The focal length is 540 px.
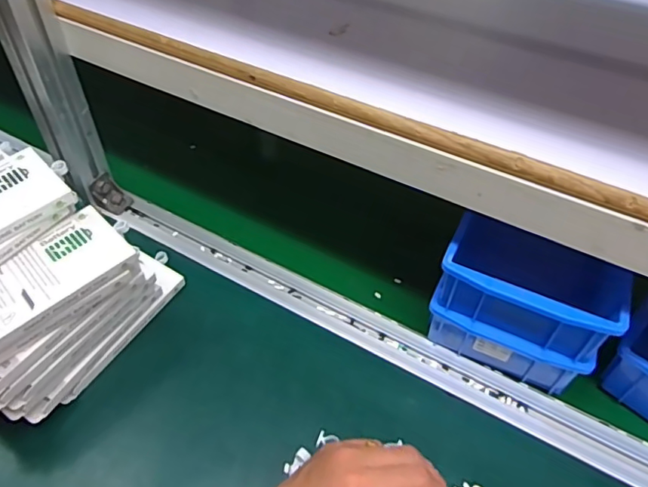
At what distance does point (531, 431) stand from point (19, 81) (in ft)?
1.829

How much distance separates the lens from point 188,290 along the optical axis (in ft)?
1.721

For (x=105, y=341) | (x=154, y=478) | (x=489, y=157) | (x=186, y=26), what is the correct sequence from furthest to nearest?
(x=186, y=26)
(x=105, y=341)
(x=154, y=478)
(x=489, y=157)

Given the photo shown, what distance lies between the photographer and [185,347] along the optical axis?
489mm

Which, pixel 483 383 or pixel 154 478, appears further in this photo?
pixel 483 383

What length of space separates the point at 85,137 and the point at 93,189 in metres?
0.064

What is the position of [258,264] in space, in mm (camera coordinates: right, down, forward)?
(-72, 22, 574)

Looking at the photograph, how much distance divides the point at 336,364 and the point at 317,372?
0.018m

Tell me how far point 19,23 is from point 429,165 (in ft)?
1.206

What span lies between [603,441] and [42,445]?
45.7 cm

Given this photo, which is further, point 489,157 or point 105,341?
point 105,341

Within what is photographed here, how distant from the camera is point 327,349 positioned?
1.599 feet

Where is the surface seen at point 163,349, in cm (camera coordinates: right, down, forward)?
(-14.8, 9.7, 48.9)

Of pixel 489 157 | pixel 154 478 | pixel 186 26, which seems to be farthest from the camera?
pixel 186 26

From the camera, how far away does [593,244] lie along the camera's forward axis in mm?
353

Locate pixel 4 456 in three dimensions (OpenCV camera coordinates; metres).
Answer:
(-0.255, 0.169, 0.422)

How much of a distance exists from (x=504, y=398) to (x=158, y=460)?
0.974 ft

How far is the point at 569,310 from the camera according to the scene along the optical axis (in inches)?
15.59

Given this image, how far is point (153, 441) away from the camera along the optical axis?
0.437 metres

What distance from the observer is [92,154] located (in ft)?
1.855

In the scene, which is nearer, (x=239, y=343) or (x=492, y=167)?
(x=492, y=167)

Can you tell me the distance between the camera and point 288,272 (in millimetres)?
565

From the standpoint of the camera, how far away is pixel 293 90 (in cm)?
39.4
